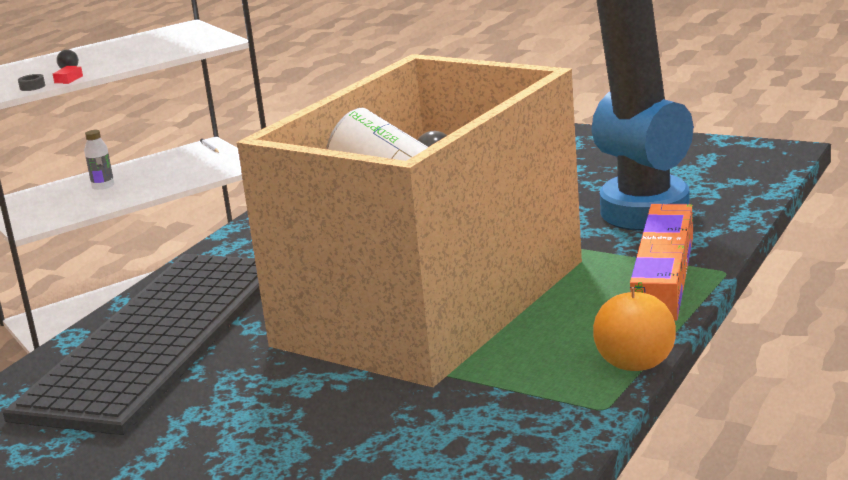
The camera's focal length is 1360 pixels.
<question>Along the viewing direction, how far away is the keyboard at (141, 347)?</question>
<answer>1.37 metres</answer>
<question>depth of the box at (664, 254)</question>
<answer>1.39 metres</answer>
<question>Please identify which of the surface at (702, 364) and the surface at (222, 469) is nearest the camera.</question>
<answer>the surface at (222, 469)</answer>
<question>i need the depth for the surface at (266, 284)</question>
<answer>1.34 metres</answer>
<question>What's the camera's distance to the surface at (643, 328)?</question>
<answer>1.22 metres</answer>
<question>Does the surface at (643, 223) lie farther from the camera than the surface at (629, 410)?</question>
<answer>yes</answer>
